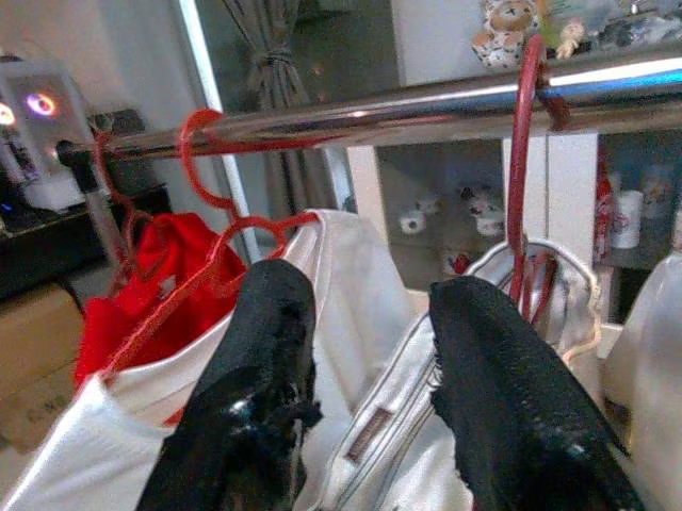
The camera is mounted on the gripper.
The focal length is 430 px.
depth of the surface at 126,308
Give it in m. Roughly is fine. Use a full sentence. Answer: The surface at 126,308 lies at roughly 0.37 m from the camera.
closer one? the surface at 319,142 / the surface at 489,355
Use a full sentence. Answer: Between the surface at 319,142 and the surface at 489,355, the one more in the foreground is the surface at 489,355.
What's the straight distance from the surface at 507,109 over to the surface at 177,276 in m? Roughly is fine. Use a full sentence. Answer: The direct distance between the surface at 507,109 and the surface at 177,276 works out to 0.36 m.
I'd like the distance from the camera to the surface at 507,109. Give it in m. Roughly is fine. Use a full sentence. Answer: The estimated depth of the surface at 507,109 from the camera is 0.15 m.
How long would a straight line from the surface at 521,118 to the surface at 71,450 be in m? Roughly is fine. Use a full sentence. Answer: The straight-line distance between the surface at 521,118 and the surface at 71,450 is 0.25 m.
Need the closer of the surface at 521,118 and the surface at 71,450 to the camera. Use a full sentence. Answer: In the comparison between the surface at 521,118 and the surface at 71,450, the closer to the camera is the surface at 521,118.
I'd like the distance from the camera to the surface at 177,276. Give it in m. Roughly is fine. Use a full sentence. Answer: Looking through the camera, the surface at 177,276 is about 0.42 m away.
